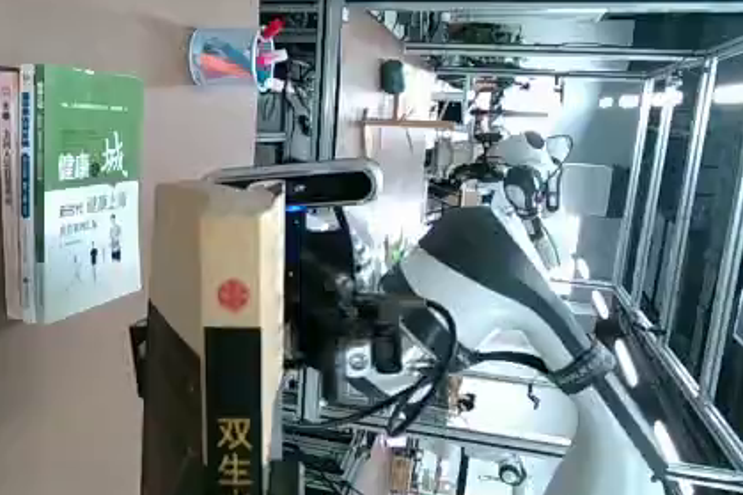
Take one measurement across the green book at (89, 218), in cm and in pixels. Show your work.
True size ≈ 23.6 cm
Edges: (89, 71), (89, 307)
Size in the image = 307 - 71 = 236 px
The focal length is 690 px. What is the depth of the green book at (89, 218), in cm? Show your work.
Distance = focal length * true size / size in the image = 690 * 23.6 / 236 = 69.0 cm
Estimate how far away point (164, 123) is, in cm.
92.0
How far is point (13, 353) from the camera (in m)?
0.67
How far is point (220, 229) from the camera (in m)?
0.12
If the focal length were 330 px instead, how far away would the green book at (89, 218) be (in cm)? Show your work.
Distance = focal length * true size / size in the image = 330 * 23.6 / 236 = 33.0 cm
